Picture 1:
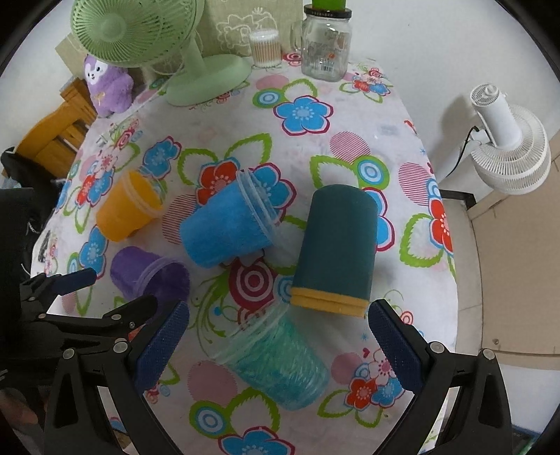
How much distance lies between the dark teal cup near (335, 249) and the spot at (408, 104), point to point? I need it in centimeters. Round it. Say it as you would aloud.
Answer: fifty-eight centimetres
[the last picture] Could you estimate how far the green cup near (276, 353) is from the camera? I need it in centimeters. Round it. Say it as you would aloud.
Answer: thirteen centimetres
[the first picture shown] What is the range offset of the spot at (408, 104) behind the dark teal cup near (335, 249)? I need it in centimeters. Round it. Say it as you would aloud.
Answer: twenty-eight centimetres
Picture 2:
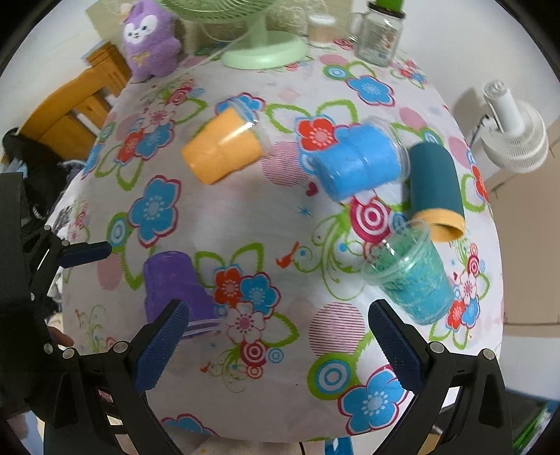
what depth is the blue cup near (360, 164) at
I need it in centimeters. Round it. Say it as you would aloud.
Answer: eighteen centimetres
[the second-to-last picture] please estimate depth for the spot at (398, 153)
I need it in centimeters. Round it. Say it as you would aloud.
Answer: twenty-four centimetres
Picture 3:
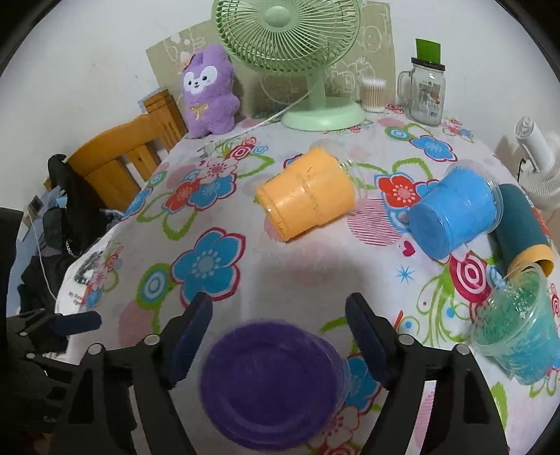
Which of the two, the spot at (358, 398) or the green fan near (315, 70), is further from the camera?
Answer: the green fan near (315, 70)
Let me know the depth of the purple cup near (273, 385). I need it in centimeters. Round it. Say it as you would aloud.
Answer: six centimetres
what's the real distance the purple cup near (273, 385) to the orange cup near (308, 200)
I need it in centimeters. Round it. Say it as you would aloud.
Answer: fourteen centimetres
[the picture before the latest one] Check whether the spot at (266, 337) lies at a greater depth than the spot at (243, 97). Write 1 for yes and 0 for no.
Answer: 0
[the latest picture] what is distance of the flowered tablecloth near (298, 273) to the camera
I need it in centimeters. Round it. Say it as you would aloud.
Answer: eighteen centimetres
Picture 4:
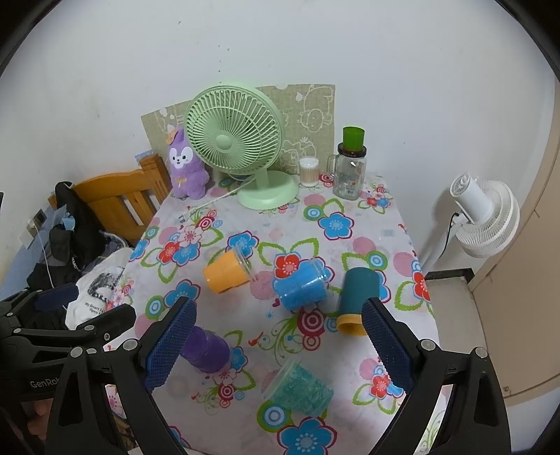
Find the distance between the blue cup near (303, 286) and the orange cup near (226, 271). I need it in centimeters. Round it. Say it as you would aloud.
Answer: fourteen centimetres
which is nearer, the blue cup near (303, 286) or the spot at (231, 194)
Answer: the blue cup near (303, 286)
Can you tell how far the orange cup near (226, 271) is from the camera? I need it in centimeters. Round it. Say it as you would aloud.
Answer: thirty-seven centimetres
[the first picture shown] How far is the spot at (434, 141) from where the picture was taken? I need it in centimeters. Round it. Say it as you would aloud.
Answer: fifty-six centimetres
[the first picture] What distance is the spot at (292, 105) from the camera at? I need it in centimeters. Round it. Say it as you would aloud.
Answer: twenty-eight centimetres
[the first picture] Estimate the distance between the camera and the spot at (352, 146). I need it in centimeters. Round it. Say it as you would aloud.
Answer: twenty-five centimetres
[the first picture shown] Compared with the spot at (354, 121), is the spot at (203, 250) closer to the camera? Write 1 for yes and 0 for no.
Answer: 1
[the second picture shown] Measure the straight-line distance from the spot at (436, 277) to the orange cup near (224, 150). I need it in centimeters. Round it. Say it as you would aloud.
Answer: twenty-two centimetres
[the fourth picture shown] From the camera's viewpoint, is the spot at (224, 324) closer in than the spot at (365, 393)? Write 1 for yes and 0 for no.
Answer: 0
